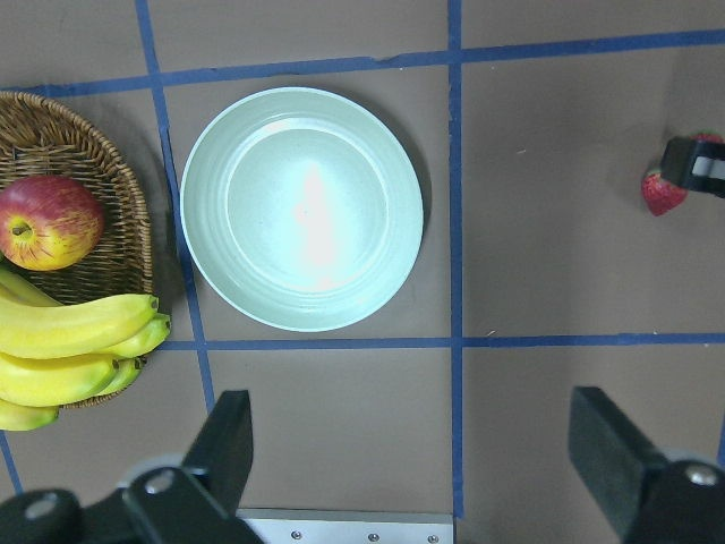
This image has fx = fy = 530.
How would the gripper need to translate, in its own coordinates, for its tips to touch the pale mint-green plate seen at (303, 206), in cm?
left by 7.5 cm, then up by 3.2 cm, then forward by 29.1 cm

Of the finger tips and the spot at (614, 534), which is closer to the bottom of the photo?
the spot at (614, 534)

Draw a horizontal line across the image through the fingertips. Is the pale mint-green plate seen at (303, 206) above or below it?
above

